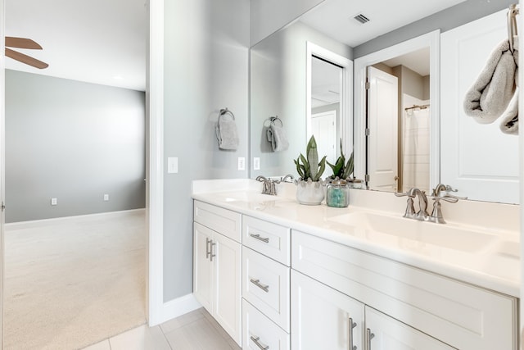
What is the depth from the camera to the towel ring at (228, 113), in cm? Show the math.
Opposite edges: (219, 112), (234, 115)
Physical span parallel to the image plane ≈ 11.9 cm
Span in pixels = √((234 - 219)² + (115 - 112)²) = 15 px
Focal length ≈ 250 px
Distance from the camera = focal length × physical span / span in pixels = 250 × 11.9 / 15 = 198.3 cm
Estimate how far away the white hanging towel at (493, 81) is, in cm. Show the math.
Opposite edges: (509, 42), (464, 112)
Physical span parallel to the image plane ≈ 21.2 cm
Span in pixels = √((509 - 464)² + (112 - 42)²) = 83 px
Distance from the camera = focal length × physical span / span in pixels = 250 × 21.2 / 83 = 63.9 cm
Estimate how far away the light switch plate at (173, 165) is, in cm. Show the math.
Opposite edges: (173, 156), (173, 173)
Physical span parallel to the image plane ≈ 11.1 cm
Span in pixels = 173 - 156 = 17 px
Distance from the camera = focal length × physical span / span in pixels = 250 × 11.1 / 17 = 163.2 cm
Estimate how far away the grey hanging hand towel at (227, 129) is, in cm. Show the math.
Opposite edges: (222, 108), (230, 151)
Physical span parallel to the image plane ≈ 32.5 cm
Span in pixels = √((230 - 222)² + (151 - 108)²) = 44 px
Distance from the camera = focal length × physical span / span in pixels = 250 × 32.5 / 44 = 184.7 cm
